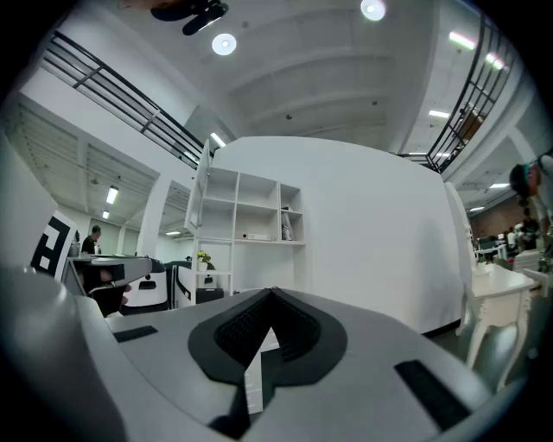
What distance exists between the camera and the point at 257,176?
1.240 metres

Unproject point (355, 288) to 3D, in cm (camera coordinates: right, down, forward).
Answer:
(84.5, 63.4, 112.0)

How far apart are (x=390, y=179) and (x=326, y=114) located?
158.03 inches

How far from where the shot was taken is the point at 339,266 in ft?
4.074

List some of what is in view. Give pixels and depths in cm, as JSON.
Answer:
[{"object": "thin white door panel", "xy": [200, 194], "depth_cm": 86.0}]

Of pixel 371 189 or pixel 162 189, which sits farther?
pixel 162 189

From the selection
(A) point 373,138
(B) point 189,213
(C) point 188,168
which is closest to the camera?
(B) point 189,213

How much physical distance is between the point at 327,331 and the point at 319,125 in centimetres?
570.8

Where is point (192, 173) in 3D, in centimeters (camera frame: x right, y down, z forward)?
(-156.4, -102.8, 224.8)

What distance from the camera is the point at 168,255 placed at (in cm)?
515.1

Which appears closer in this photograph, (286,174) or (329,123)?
(286,174)

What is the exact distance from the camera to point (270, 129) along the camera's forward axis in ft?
13.997

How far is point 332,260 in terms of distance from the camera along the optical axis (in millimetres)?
1286

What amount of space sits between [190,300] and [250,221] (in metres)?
1.158

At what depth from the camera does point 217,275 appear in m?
1.781

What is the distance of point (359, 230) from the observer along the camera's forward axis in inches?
49.64

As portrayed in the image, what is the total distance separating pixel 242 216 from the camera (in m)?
1.320

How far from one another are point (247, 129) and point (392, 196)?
503.0cm
